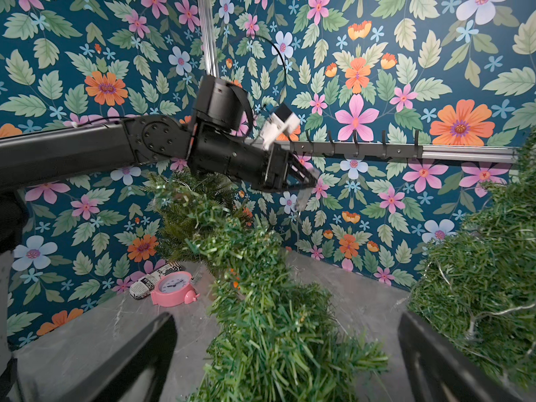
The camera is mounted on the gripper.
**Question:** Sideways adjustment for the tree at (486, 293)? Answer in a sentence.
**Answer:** Laterally, the tree at (486, 293) lies away from the gripper tips by 0.25 metres to the right.

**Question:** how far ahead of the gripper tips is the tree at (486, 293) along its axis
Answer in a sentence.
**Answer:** Along where the gripper points, the separation between its tips and the tree at (486, 293) is 0.14 metres.

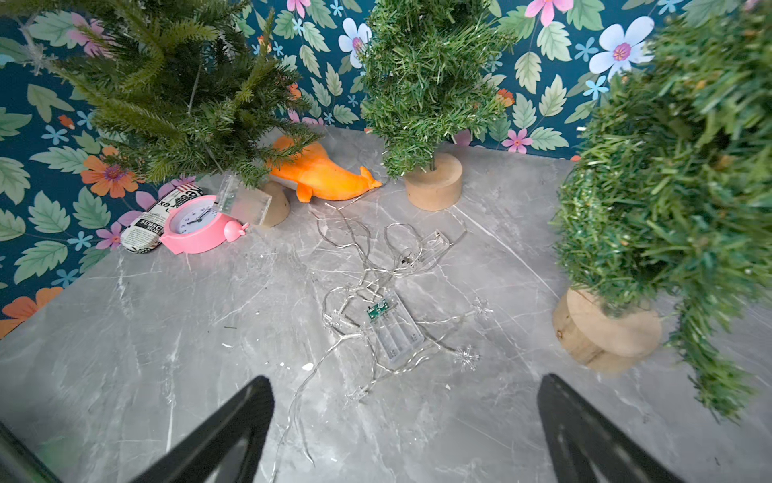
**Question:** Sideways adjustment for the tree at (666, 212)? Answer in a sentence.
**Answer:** Laterally, the tree at (666, 212) lies away from the gripper tips by 0.14 metres to the right.

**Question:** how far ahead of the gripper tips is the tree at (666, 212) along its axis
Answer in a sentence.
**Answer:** Along where the gripper points, the separation between its tips and the tree at (666, 212) is 0.07 metres.

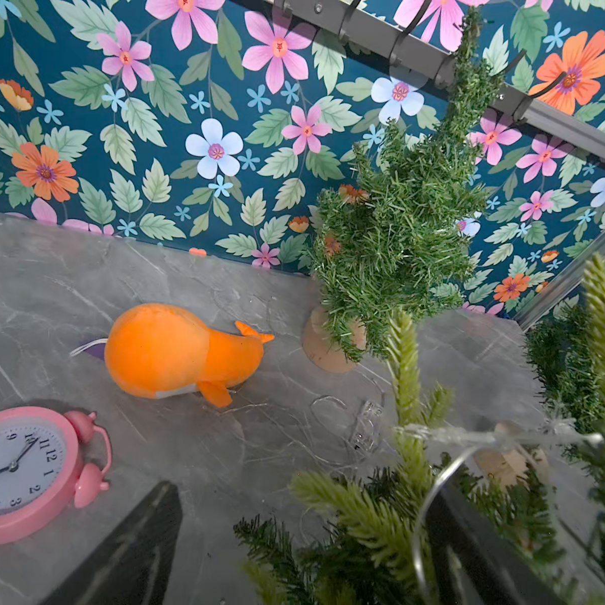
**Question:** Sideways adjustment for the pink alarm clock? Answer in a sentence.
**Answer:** Laterally, the pink alarm clock lies away from the gripper tips by 0.27 metres to the left.

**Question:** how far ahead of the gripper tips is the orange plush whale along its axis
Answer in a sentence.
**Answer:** Along where the gripper points, the separation between its tips and the orange plush whale is 0.25 metres.

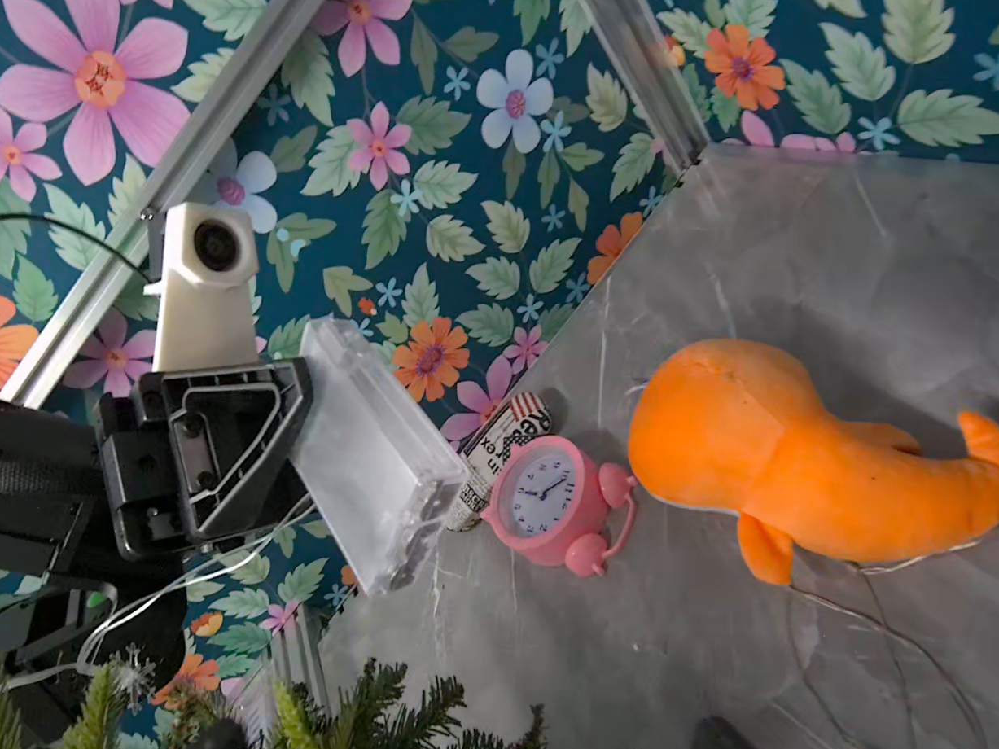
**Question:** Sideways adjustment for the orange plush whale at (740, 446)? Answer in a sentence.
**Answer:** Laterally, the orange plush whale lies away from the gripper tips by 0.17 metres to the right.

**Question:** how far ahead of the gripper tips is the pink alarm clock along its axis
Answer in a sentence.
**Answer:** Along where the gripper points, the separation between its tips and the pink alarm clock is 0.35 metres.

